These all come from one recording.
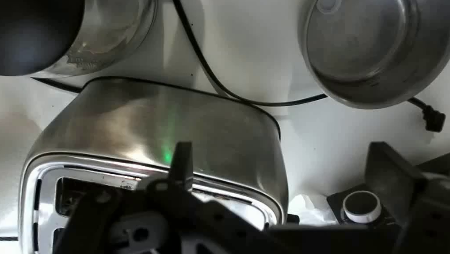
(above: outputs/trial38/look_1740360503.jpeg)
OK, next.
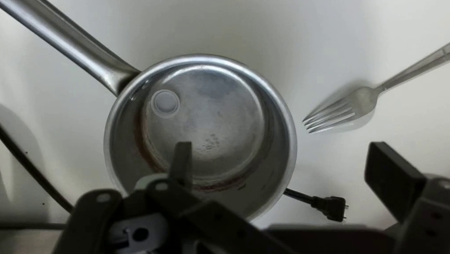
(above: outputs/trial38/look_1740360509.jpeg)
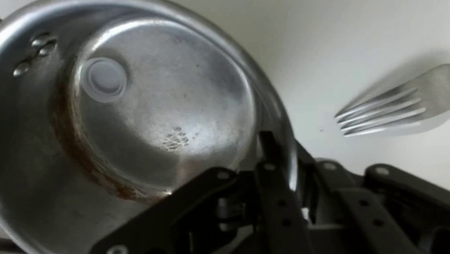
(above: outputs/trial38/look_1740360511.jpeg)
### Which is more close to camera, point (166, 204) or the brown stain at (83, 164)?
Point (166, 204), by the look of it.

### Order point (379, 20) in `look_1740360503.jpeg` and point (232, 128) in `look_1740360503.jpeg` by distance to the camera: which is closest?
That would be point (232, 128) in `look_1740360503.jpeg`.

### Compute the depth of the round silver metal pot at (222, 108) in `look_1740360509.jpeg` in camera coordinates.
About 13.2 in.

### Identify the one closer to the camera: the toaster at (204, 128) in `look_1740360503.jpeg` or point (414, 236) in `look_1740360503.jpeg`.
Pretty sure it's point (414, 236) in `look_1740360503.jpeg`.

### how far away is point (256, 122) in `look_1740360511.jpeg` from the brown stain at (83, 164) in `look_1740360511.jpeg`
Looks like 4.9 in.

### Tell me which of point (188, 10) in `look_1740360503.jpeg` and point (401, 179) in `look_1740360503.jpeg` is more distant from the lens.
That's point (188, 10) in `look_1740360503.jpeg`.

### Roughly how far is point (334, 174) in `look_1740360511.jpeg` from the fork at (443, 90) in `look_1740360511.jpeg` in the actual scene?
It's about 5.0 in.

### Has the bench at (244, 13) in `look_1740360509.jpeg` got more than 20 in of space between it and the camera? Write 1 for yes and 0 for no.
0

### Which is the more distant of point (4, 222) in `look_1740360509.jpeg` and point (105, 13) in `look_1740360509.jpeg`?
Point (4, 222) in `look_1740360509.jpeg` is farther.

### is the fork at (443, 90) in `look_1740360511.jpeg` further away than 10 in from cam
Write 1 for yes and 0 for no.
0

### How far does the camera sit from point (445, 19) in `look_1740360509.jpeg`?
I'd say 12.5 in.

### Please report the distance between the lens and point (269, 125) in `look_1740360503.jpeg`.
It's about 16.0 in away.

